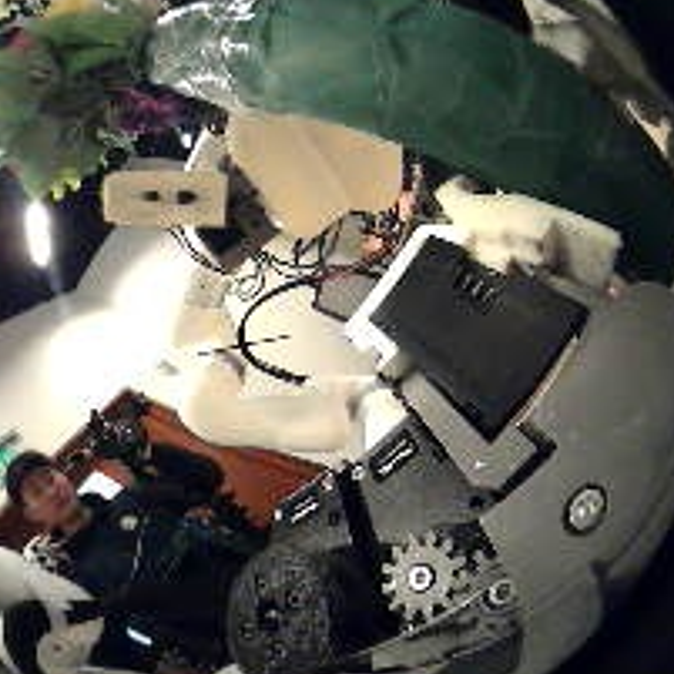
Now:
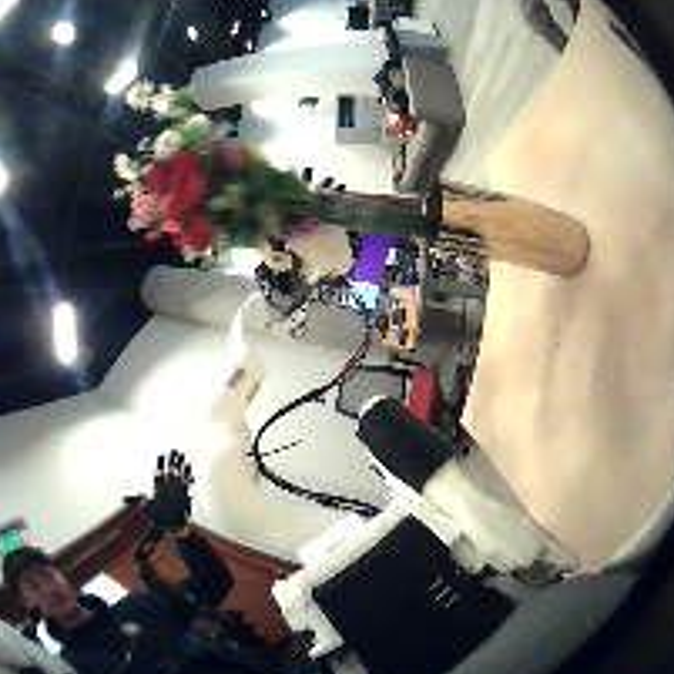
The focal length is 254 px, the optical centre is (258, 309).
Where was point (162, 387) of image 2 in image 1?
[142, 280]
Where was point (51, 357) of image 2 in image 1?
[27, 260]
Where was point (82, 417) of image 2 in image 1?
[64, 319]
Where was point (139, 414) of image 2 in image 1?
[120, 308]
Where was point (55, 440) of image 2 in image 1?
[40, 346]
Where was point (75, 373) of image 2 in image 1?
[52, 274]
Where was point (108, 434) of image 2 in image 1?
[92, 331]
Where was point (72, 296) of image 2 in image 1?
[43, 195]
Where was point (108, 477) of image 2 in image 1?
[95, 376]
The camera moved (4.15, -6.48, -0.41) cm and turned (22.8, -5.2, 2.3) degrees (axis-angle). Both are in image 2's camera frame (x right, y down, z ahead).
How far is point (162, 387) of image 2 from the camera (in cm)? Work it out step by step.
Same point in image 1: (142, 280)
Lens distortion: small
Corrected for the turn = (142, 280) rotated by (-22.8, 5.2, -2.3) degrees = (166, 387)
Disparity in x = 166 − 162 = 4 px, too small to triangulate
Depth by eye ≈ 259.6 cm
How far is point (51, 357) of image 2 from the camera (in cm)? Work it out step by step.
Same point in image 1: (27, 260)
Lens distortion: too large to triangulate
Depth by eye ≈ 242.7 cm
